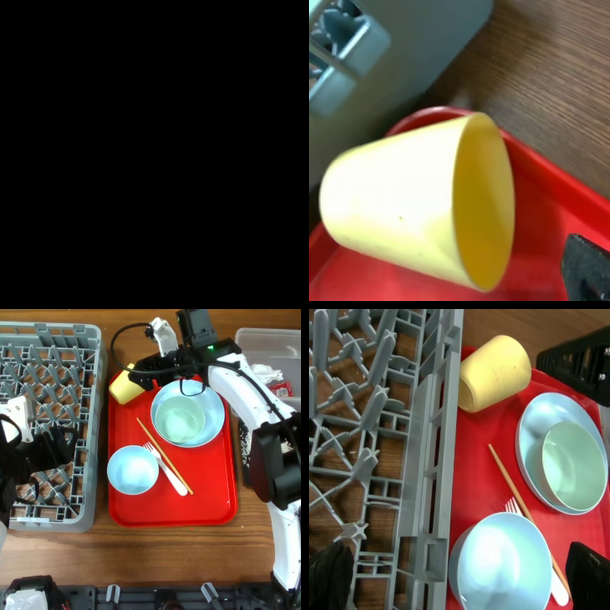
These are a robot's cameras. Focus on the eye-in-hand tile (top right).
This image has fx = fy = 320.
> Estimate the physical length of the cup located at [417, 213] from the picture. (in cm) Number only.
9.7
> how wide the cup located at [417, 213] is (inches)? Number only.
2.7
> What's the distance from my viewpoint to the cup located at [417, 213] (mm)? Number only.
124
